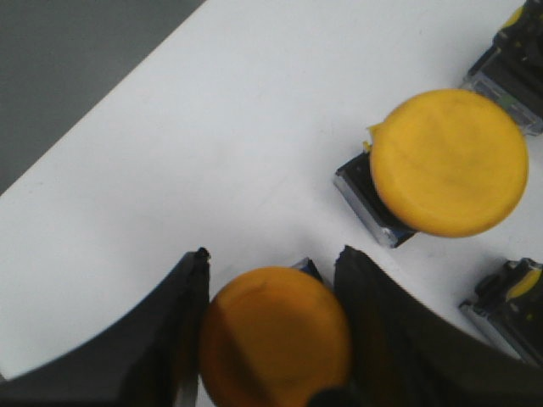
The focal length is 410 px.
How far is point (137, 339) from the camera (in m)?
0.07
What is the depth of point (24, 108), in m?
1.01
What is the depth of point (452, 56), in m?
0.18
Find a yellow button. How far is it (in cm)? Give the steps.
Position in the image: (447, 162)
Opposite edges: (404, 102), (496, 225)
Size in pixels = √((496 − 404)² + (225 − 102)²) = 154 px
True size ≈ 3.7 cm
Distance from the camera = focal length × true size / size in pixels = 410 × 3.7 / 154 = 9.9 cm
